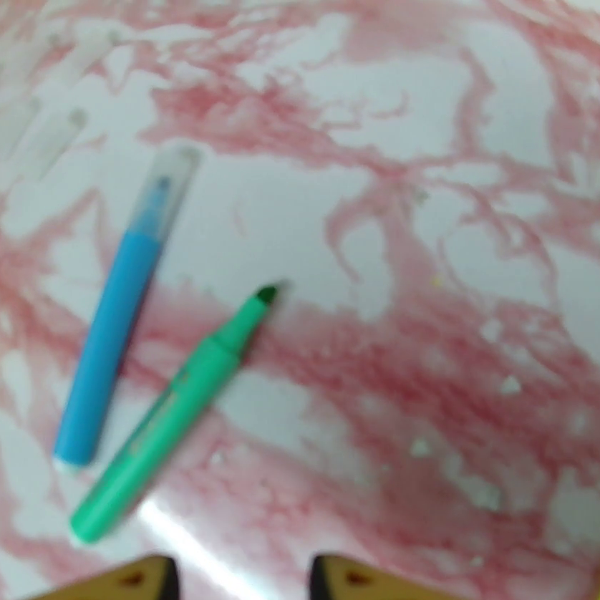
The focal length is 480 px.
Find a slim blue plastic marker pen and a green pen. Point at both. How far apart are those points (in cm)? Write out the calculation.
Slim blue plastic marker pen: pixel (167, 182), depth ≈ 18.1 cm
Green pen: pixel (215, 360), depth ≈ 16.2 cm
Difference across the image ≈ 7.3 cm
Depth difference = 18.1 − 16.2 = 1.9 cm
Distance = √(difference across the image² + depth difference²) = √(7.3² + 1.9²) = 7.5 cm
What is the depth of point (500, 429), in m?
0.138
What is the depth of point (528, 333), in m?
0.139
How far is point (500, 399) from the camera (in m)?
0.139
